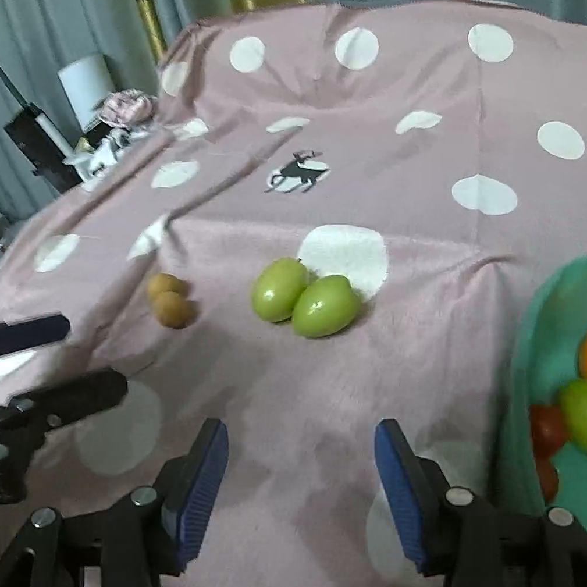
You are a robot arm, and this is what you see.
From the camera's view, which way should the brighter round red tomato at (547, 420) not be slid if it is meant to get closer to the green apple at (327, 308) sideways: right or left? Answer: right
Sweeping the brighter round red tomato at (547, 420) away from the green apple means moving it which way in the image, left or right? Answer: right
For a time-of-flight sensor at the lens, would the brighter round red tomato at (547, 420) or the brown fruit at (172, 310) return its echo earlier? Answer the brighter round red tomato at (547, 420) or the brown fruit at (172, 310). Answer: the brighter round red tomato
Were the two exactly the same model, which would appear bigger in this gripper's view, the brighter round red tomato at (547, 420) or the green apple? Answer: the brighter round red tomato
